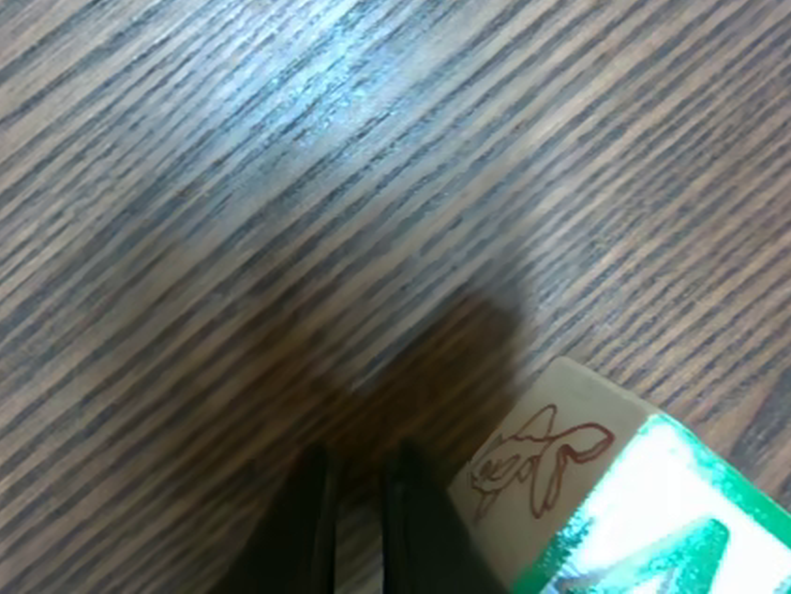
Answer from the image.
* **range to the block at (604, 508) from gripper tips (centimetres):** 4.0
